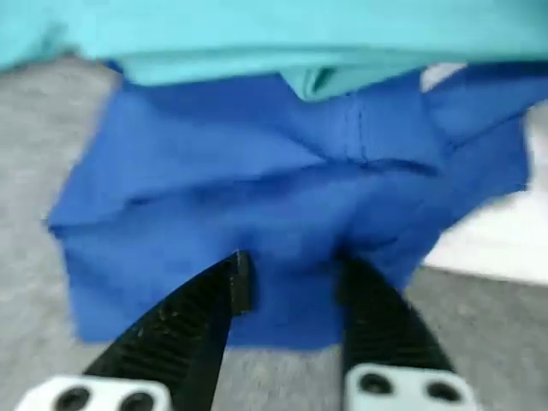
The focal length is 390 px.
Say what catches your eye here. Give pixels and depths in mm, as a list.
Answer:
- blue shirt (257,197): 125 mm
- teal shirt (282,35): 104 mm

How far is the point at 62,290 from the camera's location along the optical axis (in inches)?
5.60

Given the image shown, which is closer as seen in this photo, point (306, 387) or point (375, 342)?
point (375, 342)

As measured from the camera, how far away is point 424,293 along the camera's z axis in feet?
0.43

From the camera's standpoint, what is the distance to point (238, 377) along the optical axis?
0.14 metres

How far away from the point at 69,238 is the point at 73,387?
69 millimetres

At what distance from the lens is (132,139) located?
12.2 centimetres

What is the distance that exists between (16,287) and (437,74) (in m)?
0.16

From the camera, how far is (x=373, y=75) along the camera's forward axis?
0.369 ft

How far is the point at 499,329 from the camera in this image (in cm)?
13.1

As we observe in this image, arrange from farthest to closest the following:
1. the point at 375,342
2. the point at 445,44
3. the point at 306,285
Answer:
the point at 306,285
the point at 445,44
the point at 375,342

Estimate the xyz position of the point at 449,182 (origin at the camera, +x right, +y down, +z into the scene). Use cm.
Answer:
(5.7, -0.6, 12.0)

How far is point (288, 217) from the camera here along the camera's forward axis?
0.12 m

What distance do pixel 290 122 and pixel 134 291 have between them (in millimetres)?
77

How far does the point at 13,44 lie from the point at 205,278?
0.328ft

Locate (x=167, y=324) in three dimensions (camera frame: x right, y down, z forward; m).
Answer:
(-0.023, 0.030, 0.095)

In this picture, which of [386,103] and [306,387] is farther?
[306,387]

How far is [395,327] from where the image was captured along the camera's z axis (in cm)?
9.3
